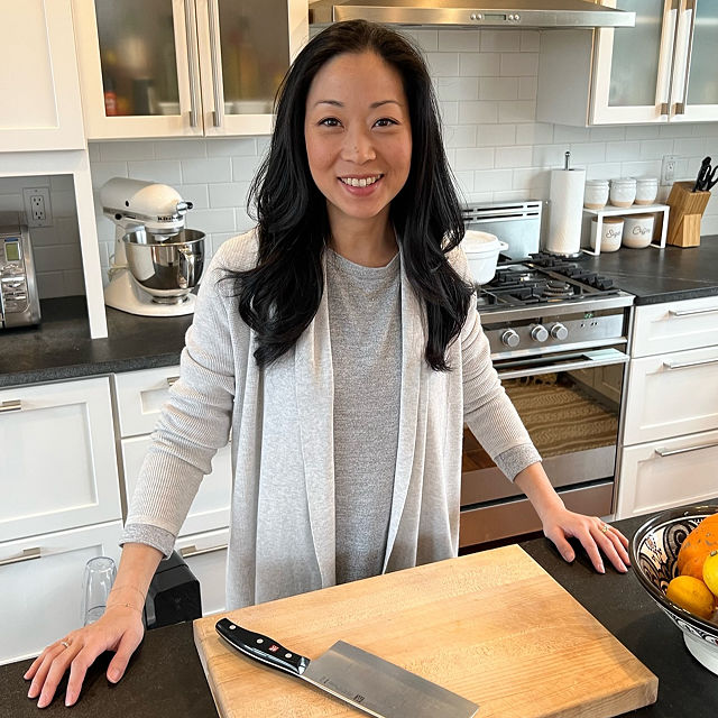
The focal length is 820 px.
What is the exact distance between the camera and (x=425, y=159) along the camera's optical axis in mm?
1257

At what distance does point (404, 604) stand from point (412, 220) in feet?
1.92

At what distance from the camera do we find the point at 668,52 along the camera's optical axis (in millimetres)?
2959

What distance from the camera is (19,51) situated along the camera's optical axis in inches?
80.9

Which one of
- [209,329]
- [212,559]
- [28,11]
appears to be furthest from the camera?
[212,559]

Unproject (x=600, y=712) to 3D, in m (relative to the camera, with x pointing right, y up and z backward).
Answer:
(0.28, -0.40, -0.93)

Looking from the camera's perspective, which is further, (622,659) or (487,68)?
(487,68)

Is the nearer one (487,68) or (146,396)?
(146,396)

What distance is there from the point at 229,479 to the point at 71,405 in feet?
1.71

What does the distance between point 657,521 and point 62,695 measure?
0.77 m

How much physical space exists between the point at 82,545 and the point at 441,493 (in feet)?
4.39

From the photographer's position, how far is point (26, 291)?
241 cm

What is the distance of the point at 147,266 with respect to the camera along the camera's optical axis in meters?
2.46

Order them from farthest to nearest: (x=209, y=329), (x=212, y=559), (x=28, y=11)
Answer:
1. (x=212, y=559)
2. (x=28, y=11)
3. (x=209, y=329)

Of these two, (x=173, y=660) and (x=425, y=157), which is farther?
(x=425, y=157)

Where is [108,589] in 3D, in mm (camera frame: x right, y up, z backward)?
(-599, -551, -1963)

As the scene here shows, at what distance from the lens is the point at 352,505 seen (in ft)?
4.36

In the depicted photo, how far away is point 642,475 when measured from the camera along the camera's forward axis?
10.1ft

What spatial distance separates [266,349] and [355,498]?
287mm

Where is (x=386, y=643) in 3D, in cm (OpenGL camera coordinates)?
(3, -35, -101)

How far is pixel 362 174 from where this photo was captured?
1.17 meters

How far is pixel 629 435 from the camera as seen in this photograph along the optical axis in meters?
2.97

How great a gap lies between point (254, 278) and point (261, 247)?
69mm
